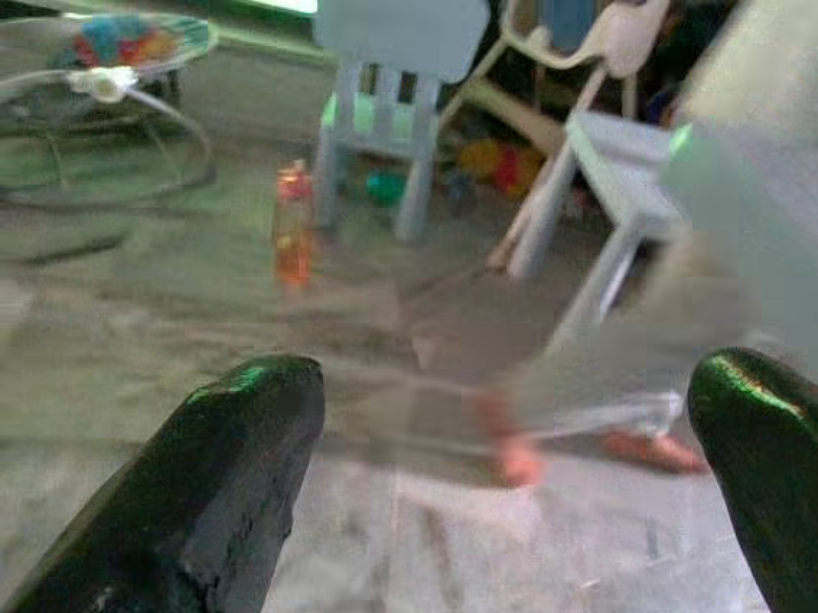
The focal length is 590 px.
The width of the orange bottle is 0.3 ft.
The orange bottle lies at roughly 4.1 ft from the camera.
